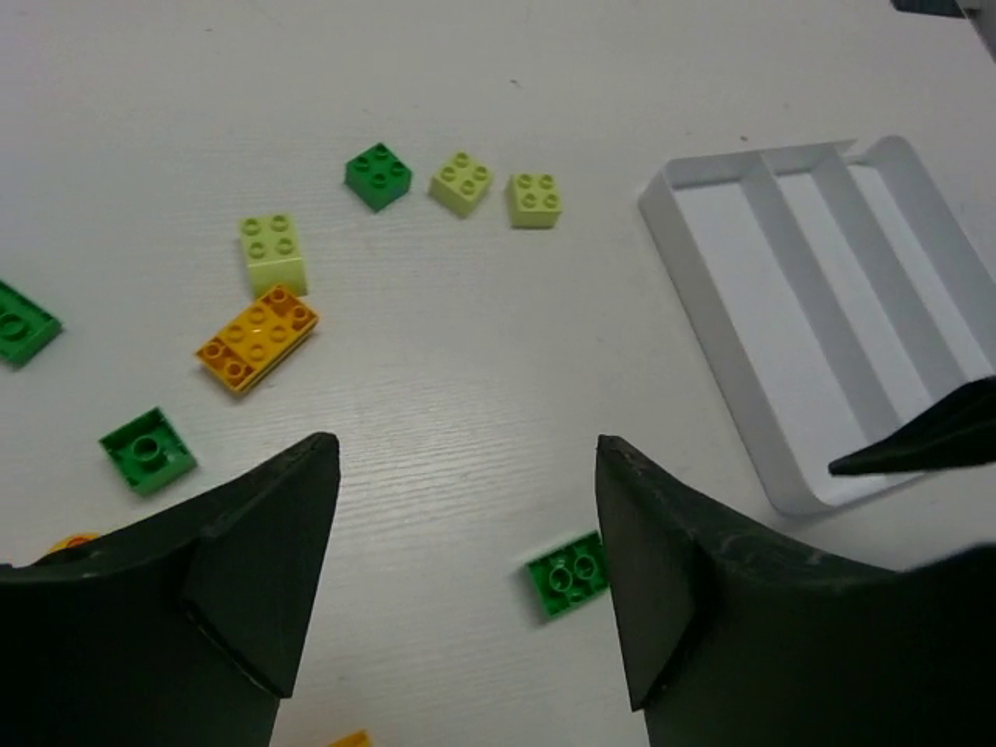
### How far is the pale brick at 274,252 laterally from where the fingertips are?
Left: 12.1 centimetres.

### How far ahead along the tool axis is the pale brick at 274,252 from the TCP?
Approx. 20.3 centimetres.

### How much lateral travel brings the tool tip in line with the orange brick at 257,338?
Left: 12.3 centimetres.

### Suppose you drive the end effector forward by 6 centimetres. Would you still come up short of the orange brick at 257,338? Reply YES or NO.
YES.

